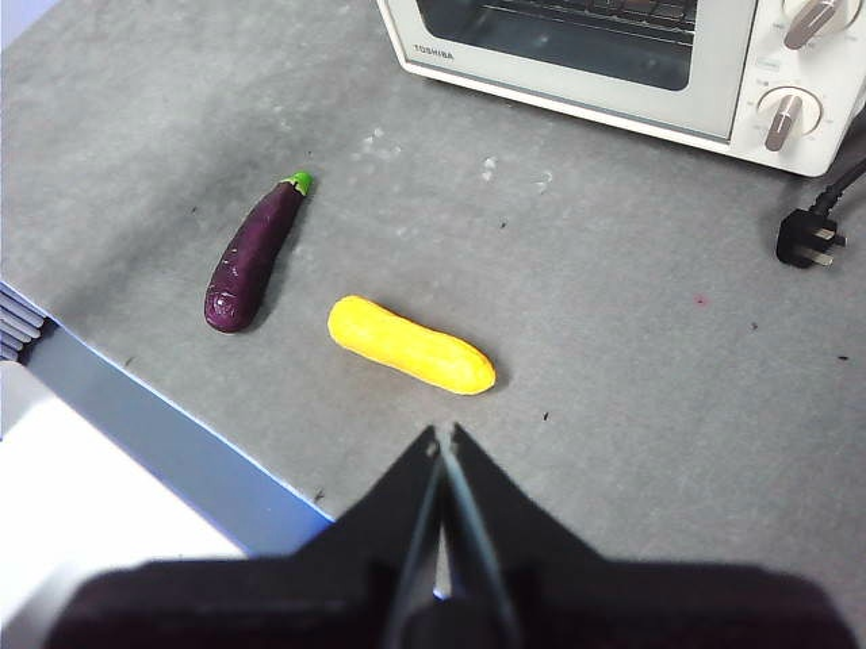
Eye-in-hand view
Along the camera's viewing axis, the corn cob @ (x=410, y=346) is 41.2 cm out.
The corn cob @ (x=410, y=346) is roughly 3.5 cm across.
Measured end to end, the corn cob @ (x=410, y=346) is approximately 13.0 cm.
